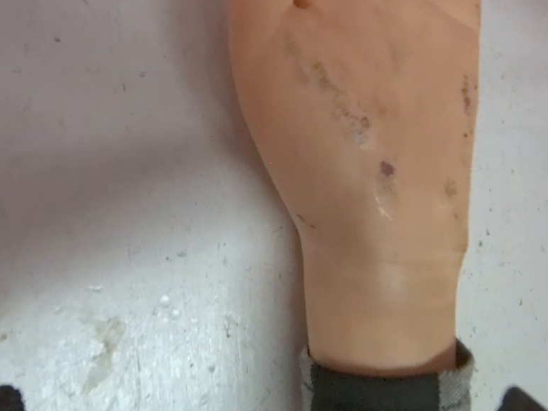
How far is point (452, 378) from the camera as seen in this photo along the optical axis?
0.497ft

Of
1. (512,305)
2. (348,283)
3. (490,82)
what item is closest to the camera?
(348,283)

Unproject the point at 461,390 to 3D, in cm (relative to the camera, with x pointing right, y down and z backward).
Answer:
(5.5, 5.1, -15.4)

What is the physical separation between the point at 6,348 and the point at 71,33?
0.248 feet

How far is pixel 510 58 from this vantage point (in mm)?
205

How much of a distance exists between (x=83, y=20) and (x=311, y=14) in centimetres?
5.8

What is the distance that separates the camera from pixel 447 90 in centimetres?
13.8

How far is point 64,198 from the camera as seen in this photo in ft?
0.40

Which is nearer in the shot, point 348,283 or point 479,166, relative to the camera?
point 348,283

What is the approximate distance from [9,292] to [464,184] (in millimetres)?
130

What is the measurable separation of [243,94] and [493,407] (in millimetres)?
194

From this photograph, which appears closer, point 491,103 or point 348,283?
point 348,283

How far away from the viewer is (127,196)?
0.13 m

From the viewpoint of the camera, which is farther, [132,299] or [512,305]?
[512,305]

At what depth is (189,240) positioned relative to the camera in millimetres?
142

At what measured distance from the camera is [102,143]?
123 mm

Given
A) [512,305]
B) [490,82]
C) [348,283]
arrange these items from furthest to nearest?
[512,305] → [490,82] → [348,283]

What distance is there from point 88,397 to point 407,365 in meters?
0.09

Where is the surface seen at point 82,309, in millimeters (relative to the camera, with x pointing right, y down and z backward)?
(-52, 25, -129)

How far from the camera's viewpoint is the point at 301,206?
0.444ft

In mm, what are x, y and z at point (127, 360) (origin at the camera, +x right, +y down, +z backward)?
(-42, 40, -139)

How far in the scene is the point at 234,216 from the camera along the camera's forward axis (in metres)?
0.15
